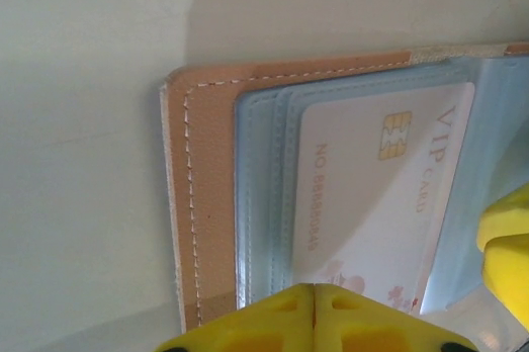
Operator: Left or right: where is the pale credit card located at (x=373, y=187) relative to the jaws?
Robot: Right.
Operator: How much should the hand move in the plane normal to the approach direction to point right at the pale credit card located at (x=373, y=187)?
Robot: 1.5 cm to the right, 2.1 cm up.
